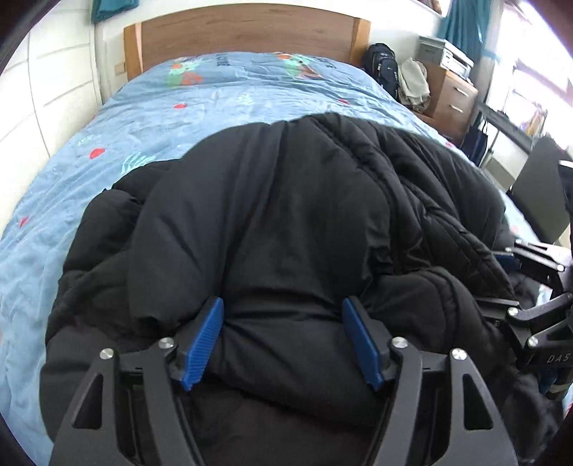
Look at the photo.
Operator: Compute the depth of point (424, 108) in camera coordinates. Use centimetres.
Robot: Looks like 114.0 cm.
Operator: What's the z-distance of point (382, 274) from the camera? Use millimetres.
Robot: About 114 mm from the camera.
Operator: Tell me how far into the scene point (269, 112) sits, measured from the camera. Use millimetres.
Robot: It's about 478 mm away.
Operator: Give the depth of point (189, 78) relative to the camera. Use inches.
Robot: It's 27.8 in away.
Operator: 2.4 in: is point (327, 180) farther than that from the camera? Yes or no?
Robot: Yes.
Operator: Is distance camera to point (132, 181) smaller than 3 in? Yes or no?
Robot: No.
